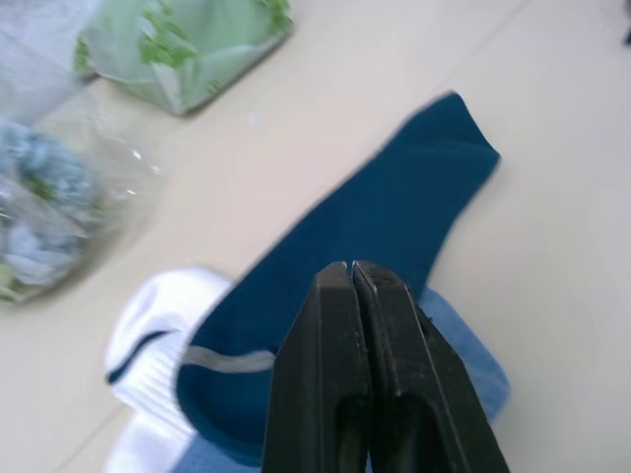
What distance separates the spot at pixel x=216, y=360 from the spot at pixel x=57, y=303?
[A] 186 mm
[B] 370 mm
[A] 186 mm
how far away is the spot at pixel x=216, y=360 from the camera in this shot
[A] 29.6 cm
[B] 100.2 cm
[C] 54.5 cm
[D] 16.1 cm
[D] 16.1 cm
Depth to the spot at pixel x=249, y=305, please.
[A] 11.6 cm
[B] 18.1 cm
[B] 18.1 cm
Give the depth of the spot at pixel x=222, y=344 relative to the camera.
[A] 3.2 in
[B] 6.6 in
[B] 6.6 in
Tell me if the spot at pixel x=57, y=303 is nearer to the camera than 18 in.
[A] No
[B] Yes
[B] Yes
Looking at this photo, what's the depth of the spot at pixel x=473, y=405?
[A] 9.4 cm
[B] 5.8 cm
[B] 5.8 cm
